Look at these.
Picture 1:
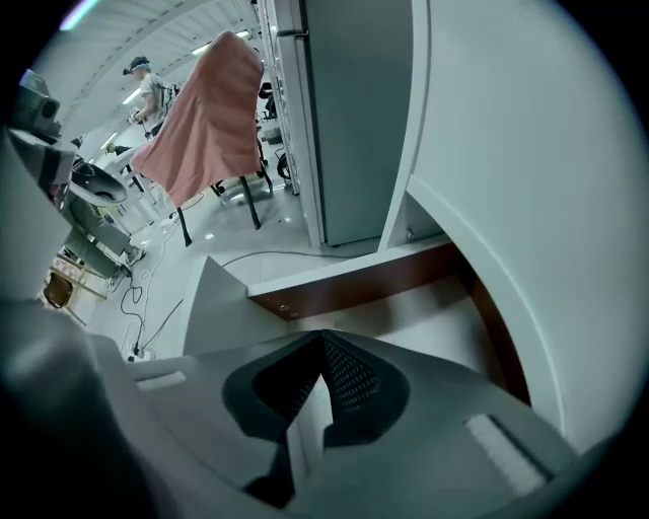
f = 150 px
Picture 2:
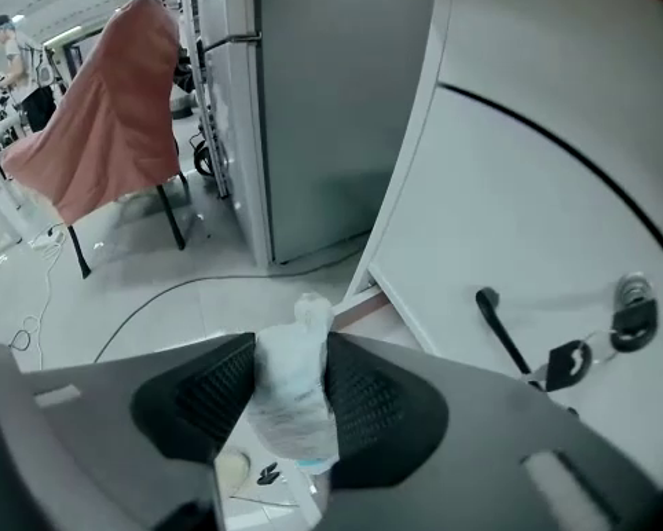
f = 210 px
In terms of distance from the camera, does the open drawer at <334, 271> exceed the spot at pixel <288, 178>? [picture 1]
No
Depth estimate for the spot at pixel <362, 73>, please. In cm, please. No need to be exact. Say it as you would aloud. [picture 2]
Thirty-six centimetres
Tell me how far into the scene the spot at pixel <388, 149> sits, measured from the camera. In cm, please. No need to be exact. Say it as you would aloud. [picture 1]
Thirty-seven centimetres
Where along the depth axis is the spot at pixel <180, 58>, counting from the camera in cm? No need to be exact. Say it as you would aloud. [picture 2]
Forty-three centimetres
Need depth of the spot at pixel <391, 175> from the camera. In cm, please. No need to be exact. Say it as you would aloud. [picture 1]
Forty-five centimetres
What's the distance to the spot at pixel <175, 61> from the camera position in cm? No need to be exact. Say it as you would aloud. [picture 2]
Thirty-eight centimetres
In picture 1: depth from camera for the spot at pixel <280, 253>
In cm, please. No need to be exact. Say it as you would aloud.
Seventy centimetres
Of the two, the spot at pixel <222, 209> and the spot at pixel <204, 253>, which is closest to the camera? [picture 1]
The spot at pixel <204, 253>
